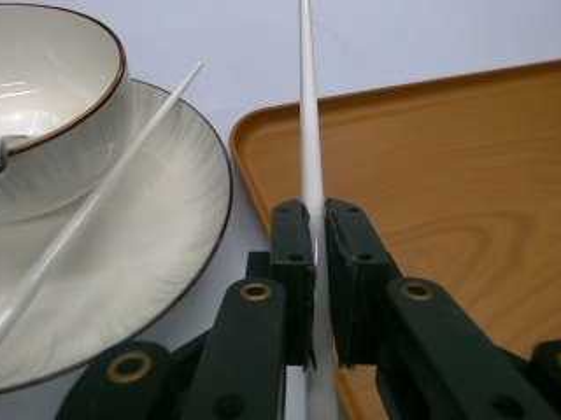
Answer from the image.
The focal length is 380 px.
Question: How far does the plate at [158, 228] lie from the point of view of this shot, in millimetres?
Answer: about 190mm

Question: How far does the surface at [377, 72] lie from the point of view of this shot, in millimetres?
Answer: about 311mm

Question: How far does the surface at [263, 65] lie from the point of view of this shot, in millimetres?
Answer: about 300mm

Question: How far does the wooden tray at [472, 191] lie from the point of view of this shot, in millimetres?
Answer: about 235mm

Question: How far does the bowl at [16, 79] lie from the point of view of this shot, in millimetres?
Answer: about 189mm

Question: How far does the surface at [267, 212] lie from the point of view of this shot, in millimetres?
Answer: about 206mm

